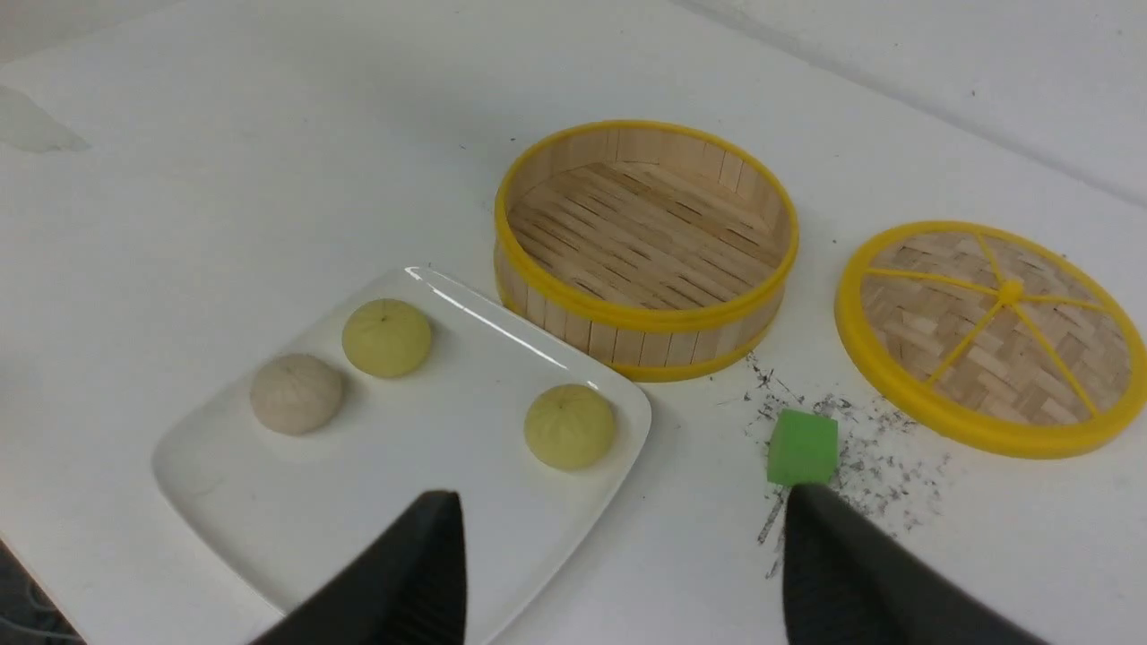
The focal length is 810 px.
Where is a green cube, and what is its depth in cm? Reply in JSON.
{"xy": [802, 446], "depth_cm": 49.4}
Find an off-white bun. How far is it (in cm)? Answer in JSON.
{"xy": [297, 388], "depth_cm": 49.2}
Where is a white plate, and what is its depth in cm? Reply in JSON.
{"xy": [288, 500], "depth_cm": 48.2}
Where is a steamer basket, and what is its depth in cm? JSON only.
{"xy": [647, 216], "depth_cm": 64.2}
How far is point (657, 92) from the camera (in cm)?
81.0
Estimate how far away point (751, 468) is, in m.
0.522
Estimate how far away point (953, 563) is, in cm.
48.5
